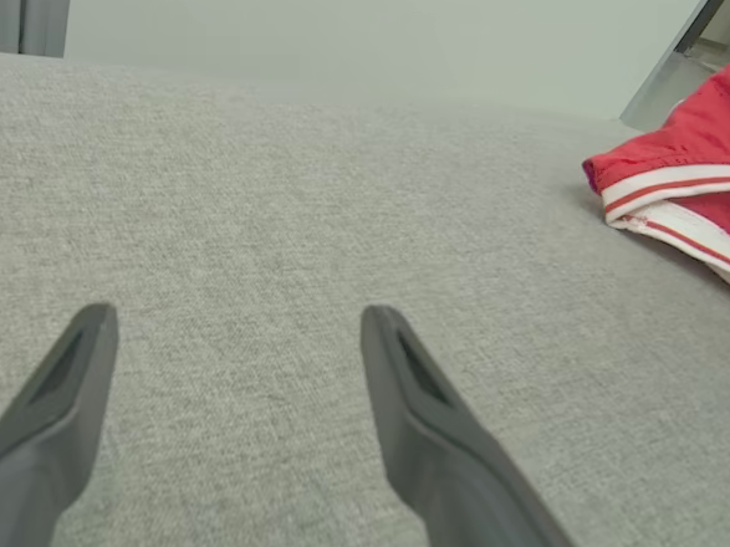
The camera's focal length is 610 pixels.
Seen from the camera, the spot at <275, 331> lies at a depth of 0.165 meters.
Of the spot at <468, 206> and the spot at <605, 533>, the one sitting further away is the spot at <468, 206>.
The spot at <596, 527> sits 0.163 meters from the camera.
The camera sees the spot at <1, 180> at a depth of 0.167 meters.
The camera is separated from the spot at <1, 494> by 0.060 meters.
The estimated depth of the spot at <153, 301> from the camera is 0.154 meters.
